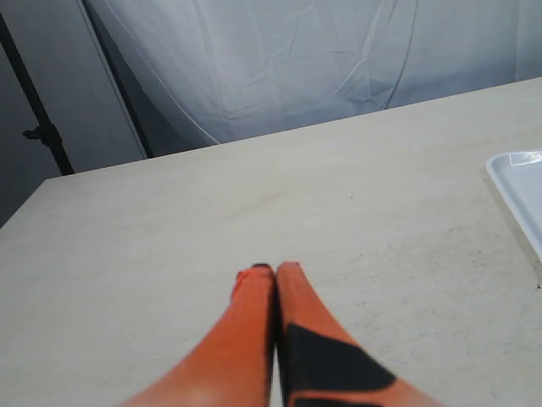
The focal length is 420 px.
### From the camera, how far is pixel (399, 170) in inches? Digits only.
21.0

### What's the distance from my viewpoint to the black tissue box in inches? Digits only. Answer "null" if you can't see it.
null

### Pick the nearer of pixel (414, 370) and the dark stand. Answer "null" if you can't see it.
pixel (414, 370)

